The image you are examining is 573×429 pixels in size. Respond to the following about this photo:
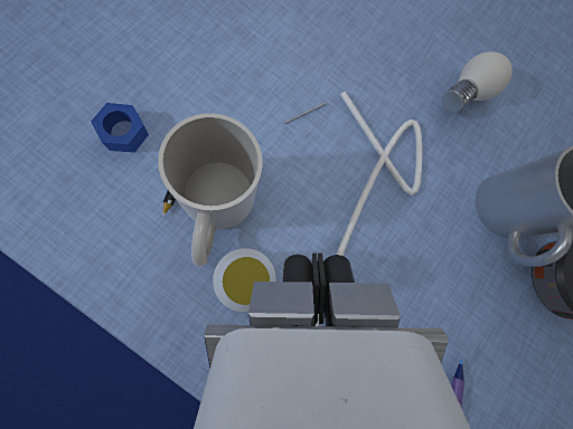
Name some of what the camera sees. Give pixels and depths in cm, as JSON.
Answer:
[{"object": "bulb", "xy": [479, 80], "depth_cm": 33.5}, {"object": "bottle", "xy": [241, 277], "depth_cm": 20.1}, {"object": "mug", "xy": [210, 174], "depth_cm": 30.7}, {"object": "nut", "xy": [118, 116], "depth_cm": 29.7}]

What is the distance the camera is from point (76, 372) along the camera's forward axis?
83.6 cm

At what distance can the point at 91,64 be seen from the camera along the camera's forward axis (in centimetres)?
31.2

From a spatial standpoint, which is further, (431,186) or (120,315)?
(431,186)

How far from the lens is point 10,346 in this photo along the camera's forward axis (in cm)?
82.3

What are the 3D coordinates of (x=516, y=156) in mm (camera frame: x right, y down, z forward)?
(272, -68, 373)

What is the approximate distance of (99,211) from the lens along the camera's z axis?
0.289 metres

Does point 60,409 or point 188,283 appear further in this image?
point 60,409

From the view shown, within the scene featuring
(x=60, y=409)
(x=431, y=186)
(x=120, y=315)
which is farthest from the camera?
(x=60, y=409)

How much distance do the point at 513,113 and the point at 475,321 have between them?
0.832 feet

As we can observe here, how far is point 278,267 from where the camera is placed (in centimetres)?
30.5

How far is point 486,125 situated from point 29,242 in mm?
489

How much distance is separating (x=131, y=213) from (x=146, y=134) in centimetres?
7.7

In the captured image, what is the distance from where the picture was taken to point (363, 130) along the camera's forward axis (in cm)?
34.4

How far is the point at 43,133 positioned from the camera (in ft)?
0.962

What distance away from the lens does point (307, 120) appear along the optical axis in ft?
1.110

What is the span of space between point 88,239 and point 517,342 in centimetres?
43.7

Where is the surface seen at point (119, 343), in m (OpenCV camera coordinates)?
(-0.458, 0.354, 0.864)
